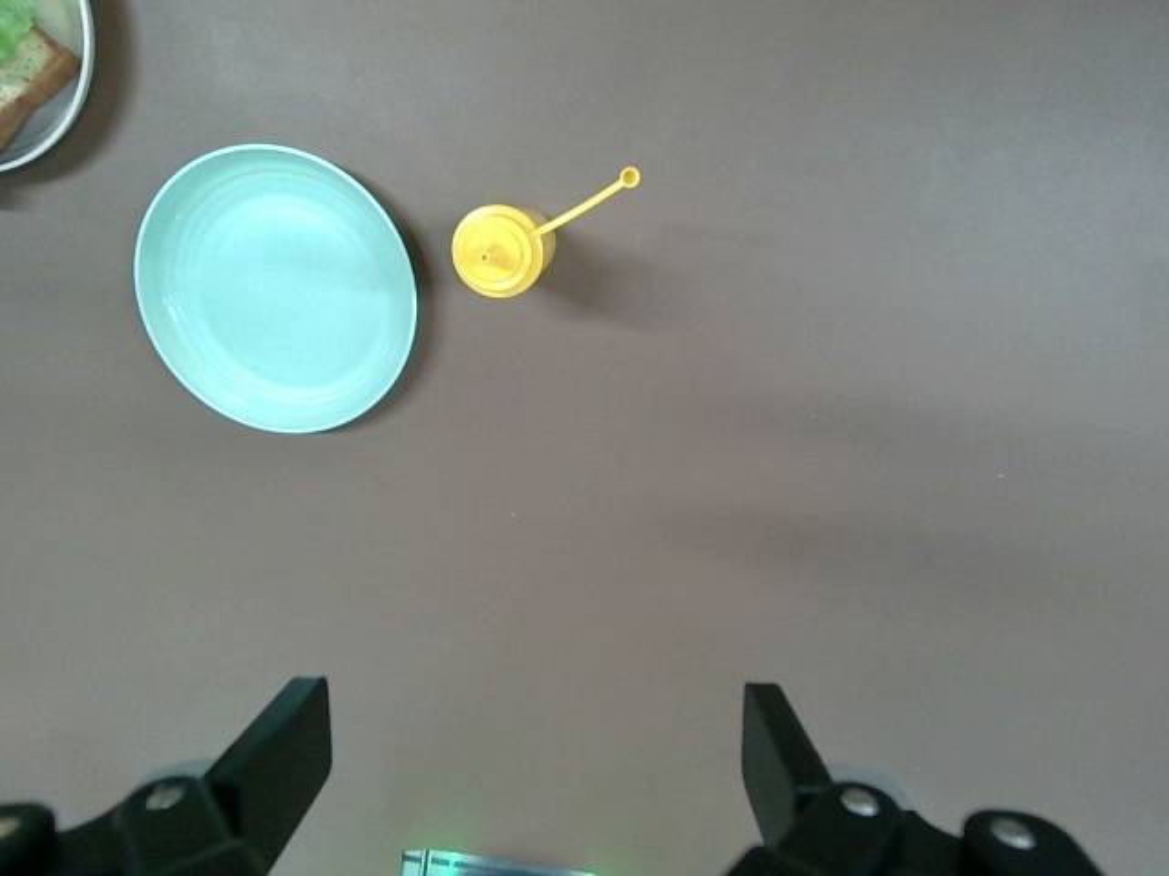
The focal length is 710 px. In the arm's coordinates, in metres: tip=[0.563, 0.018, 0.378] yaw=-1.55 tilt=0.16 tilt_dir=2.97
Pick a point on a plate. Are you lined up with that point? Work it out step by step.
Plate: at (274, 278)
Where the gripper would land: (583, 383)
Gap right in the image: about -0.221 m
Gap up in the image: about 0.081 m
Image right, in the arm's axes = (cos(yaw), sin(yaw)) = (cos(-1.55), sin(-1.55)) = (0.021, -1.000)
Image up, in the arm's axes = (-sin(yaw), cos(yaw)) = (1.000, 0.021)
Move = gap right * image right + gap up * image up = -0.221 * (0.021, -1.000) + 0.081 * (1.000, 0.021) = (0.076, 0.223) m
New position = tip + move = (0.563, 0.018) + (0.076, 0.223) = (0.639, 0.241) m
Distance to move = sqrt(0.076^2 + 0.223^2) = 0.236 m
Lined up (within 0.02 m)? 0.236 >= 0.02, so no
